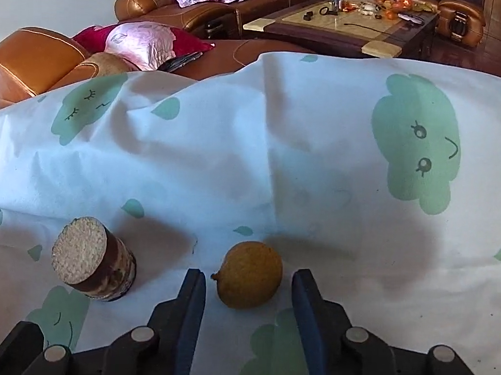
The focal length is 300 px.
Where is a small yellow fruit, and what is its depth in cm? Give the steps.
Location: (249, 275)
Opposite edges: (228, 306), (269, 246)
Size in the image = √((269 - 228)² + (306 - 246)²) = 73 px
Real size ≈ 2.9 cm
Distance from the camera = focal length · real size / size in the image = 300 · 2.9 / 73 = 11.9 cm
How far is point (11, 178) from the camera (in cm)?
14.9
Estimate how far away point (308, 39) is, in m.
1.154
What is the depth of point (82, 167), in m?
0.135
